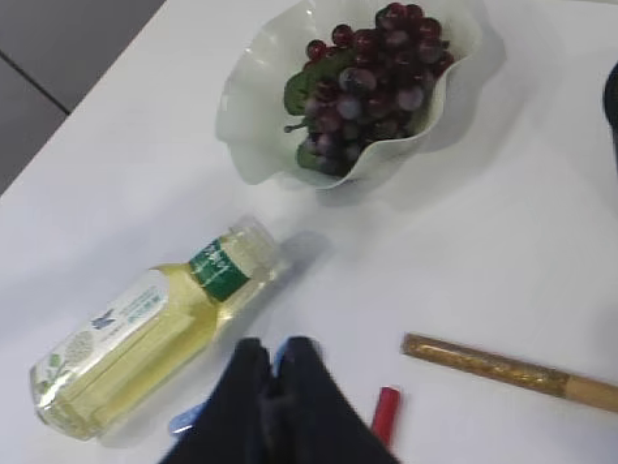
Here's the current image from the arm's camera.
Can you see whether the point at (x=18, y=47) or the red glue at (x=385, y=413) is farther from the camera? the point at (x=18, y=47)
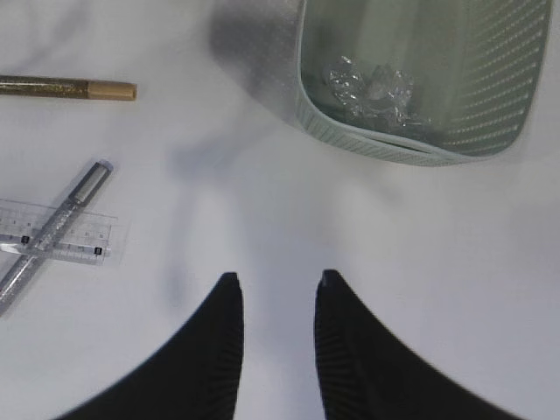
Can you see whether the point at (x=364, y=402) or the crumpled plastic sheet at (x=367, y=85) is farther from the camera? the crumpled plastic sheet at (x=367, y=85)
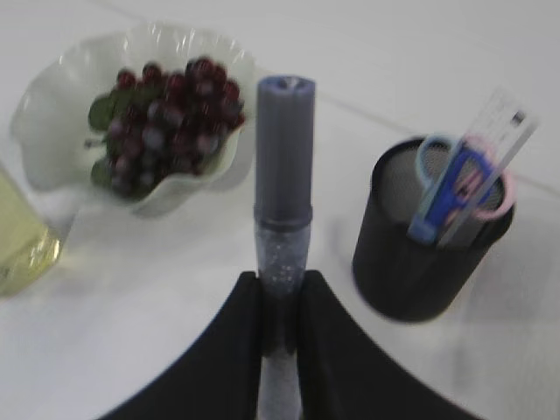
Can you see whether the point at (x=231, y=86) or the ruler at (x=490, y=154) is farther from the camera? the point at (x=231, y=86)
